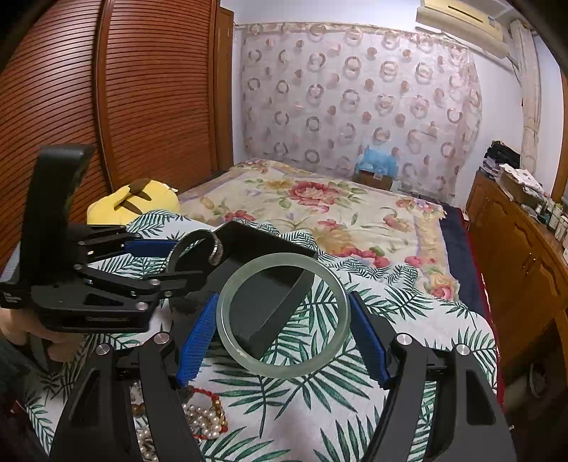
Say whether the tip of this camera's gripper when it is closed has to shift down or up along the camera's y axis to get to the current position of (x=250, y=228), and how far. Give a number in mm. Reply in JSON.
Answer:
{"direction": "up", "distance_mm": 51}

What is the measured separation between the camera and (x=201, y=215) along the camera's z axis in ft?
2.848

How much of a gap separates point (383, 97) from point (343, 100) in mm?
371

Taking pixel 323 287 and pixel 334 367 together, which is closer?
pixel 334 367

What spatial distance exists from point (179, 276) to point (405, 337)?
0.151 m

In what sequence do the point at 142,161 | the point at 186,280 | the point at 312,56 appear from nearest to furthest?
the point at 186,280 < the point at 142,161 < the point at 312,56

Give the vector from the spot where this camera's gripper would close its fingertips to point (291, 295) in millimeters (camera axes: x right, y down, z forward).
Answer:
(7, 17, 75)

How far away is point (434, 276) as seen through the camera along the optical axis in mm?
651

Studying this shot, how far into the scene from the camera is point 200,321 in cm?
8.7

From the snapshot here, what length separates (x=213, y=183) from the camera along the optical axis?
1122 mm

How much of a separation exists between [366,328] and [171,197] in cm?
77.4

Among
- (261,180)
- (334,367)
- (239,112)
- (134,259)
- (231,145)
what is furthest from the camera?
(231,145)

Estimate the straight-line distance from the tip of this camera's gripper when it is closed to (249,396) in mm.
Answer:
116

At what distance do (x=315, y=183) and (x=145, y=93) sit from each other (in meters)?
1.046

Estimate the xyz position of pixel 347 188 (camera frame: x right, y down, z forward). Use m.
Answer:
(0.372, -0.295, 1.210)

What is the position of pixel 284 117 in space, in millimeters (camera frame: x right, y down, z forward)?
(13, -1185, 1884)

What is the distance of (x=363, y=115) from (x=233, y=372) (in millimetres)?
2029

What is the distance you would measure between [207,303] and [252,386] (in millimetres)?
126

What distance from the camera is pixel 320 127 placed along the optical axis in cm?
182.1

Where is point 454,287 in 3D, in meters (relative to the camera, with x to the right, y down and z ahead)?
(0.615, 0.171, 0.595)

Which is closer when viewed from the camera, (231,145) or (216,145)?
(216,145)

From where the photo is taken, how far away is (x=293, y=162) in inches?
83.38

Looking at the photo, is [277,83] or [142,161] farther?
[277,83]

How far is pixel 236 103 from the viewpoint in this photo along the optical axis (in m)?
1.930

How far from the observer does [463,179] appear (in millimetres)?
1446

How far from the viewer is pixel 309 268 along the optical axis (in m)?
0.123

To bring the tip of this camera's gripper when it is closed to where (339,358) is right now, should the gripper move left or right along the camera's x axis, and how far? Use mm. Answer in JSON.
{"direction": "right", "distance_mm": 56}
